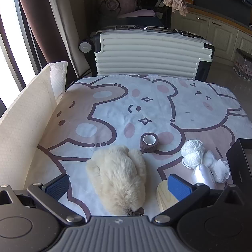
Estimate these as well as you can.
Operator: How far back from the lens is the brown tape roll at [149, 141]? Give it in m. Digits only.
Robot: 0.354
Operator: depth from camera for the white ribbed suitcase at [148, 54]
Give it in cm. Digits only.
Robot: 53.1
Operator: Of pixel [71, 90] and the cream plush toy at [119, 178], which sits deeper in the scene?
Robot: pixel [71, 90]
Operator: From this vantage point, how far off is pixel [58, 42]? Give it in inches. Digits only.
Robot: 17.5
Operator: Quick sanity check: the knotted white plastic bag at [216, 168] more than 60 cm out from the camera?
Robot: No
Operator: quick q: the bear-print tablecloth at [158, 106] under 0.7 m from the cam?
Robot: Yes
